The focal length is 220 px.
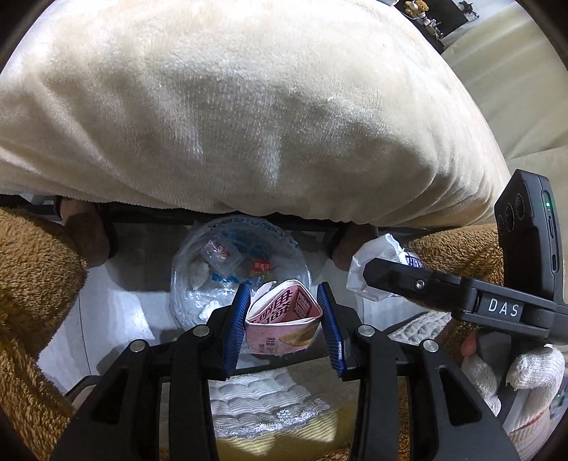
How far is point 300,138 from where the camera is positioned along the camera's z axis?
0.350 feet

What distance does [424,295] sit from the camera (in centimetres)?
9.6

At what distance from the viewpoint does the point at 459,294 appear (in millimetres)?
73

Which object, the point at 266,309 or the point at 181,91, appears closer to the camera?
the point at 181,91

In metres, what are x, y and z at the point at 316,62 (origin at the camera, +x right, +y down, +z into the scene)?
(0.015, -0.082, 0.078)

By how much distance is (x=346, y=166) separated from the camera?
0.439ft

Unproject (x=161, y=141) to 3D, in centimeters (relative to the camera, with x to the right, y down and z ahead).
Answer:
(-6.0, -4.6, 8.7)

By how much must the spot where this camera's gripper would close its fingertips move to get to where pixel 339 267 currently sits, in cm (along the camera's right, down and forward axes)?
(13.6, 4.2, 40.3)

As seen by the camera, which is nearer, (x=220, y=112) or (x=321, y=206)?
(x=220, y=112)

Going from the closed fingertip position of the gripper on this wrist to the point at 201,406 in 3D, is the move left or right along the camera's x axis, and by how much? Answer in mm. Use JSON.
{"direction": "left", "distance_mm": 23}

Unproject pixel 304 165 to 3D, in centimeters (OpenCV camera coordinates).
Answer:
(1.2, -4.4, 12.9)

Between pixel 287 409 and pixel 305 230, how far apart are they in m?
0.411

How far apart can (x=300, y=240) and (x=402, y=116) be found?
0.465 metres

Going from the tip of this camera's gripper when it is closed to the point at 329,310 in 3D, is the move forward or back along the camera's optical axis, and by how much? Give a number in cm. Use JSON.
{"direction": "back", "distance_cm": 3.7}

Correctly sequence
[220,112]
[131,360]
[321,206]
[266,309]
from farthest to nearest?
[321,206], [266,309], [220,112], [131,360]

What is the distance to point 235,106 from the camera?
0.082m

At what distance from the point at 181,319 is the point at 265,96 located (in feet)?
1.099

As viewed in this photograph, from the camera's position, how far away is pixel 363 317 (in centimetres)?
60.9

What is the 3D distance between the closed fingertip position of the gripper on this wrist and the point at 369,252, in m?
0.064

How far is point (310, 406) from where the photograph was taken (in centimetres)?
24.6

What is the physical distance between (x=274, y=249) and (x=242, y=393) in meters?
0.284

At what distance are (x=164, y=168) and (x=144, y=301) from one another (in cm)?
41.6

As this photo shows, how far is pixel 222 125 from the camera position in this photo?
0.294 feet

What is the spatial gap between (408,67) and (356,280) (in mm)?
181

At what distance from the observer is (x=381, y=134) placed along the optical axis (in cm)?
10.8

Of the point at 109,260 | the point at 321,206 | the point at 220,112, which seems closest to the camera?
the point at 220,112

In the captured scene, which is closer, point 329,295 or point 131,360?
point 131,360
